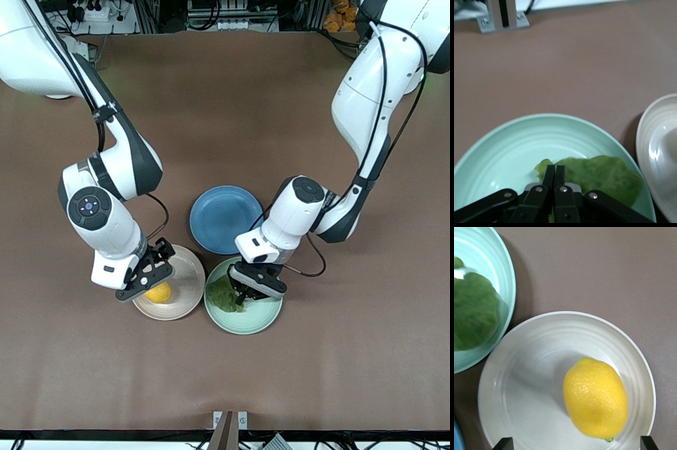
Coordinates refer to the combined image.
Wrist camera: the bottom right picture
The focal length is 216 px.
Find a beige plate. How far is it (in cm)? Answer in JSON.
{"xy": [529, 394], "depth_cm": 25.9}
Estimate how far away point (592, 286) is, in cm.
25.8
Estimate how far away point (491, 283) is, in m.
0.25
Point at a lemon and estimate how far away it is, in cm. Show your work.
Location: (595, 399)
Opposite edges: (588, 358), (602, 438)
Apparent span = sqrt((602 - 588)^2 + (438 - 358)^2) = 81 px
True span: about 8.0 cm
Distance from the camera = focal length * true span / apparent span = 216 * 8.0 / 81 = 21.3 cm
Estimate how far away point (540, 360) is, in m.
0.26
